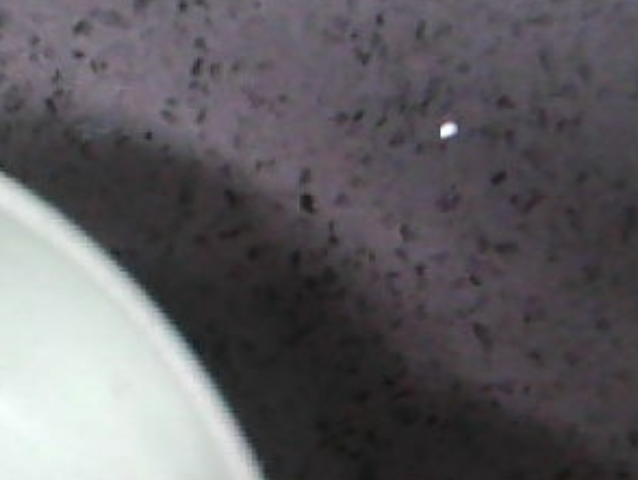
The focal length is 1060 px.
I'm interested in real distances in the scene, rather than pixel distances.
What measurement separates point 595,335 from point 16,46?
9.0 centimetres

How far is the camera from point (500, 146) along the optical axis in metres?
0.148

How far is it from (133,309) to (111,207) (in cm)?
5.6

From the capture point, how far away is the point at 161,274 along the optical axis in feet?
0.485

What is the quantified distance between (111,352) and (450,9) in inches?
2.60

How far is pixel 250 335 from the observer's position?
0.146 meters

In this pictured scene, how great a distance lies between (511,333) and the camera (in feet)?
0.475

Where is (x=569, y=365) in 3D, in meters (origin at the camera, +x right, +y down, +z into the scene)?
(0.033, 0.017, 0.144)

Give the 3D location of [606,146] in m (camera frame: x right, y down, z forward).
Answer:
(0.038, -0.012, 0.147)

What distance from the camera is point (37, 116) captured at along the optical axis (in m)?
0.151

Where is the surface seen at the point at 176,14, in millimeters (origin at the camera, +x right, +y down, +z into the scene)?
(-20, -32, 152)

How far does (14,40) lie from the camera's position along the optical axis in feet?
0.499

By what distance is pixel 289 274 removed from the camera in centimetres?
14.7

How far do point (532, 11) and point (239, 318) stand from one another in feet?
0.189

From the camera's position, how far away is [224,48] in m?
0.151

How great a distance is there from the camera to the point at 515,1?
0.150m
